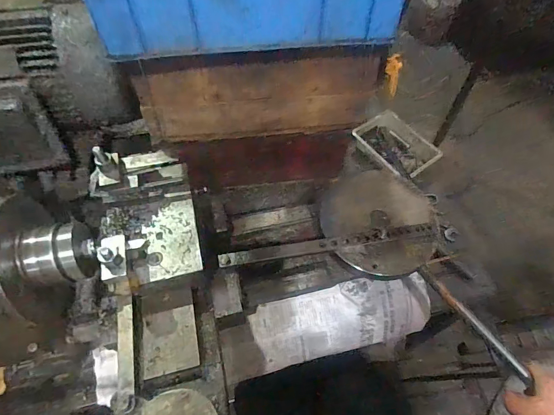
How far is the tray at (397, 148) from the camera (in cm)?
82.6
